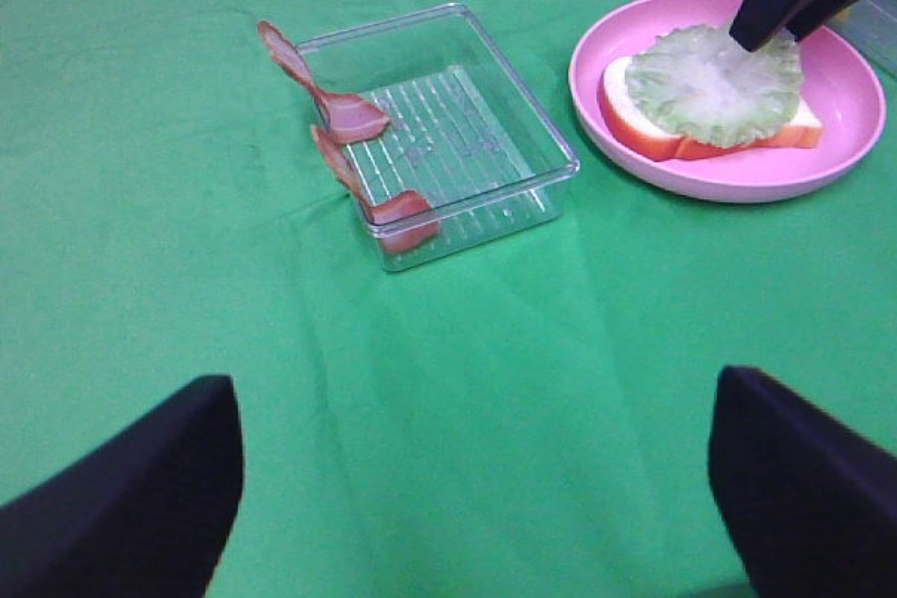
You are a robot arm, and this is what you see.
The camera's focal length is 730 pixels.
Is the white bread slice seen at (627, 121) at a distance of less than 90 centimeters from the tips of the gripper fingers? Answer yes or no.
Yes.

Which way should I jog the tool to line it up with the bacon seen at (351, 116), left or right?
Left.

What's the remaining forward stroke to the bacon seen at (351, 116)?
Around 42.6 centimeters.

